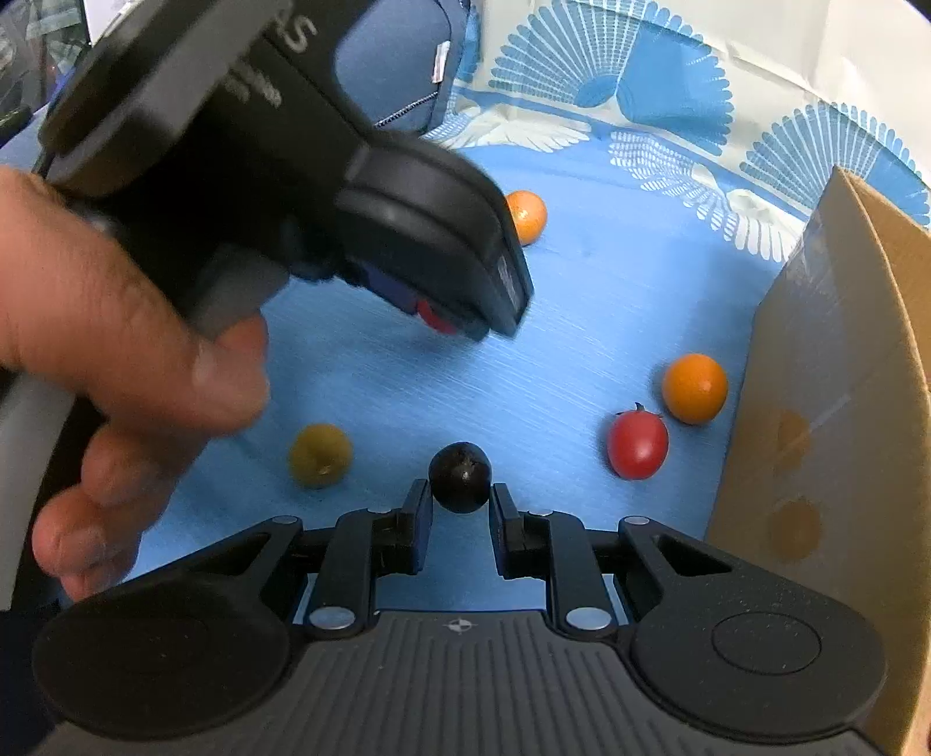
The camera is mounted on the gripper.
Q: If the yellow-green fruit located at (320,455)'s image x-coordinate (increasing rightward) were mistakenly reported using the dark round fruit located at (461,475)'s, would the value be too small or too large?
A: too large
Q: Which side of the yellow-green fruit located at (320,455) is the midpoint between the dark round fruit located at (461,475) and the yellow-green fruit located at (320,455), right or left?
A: right
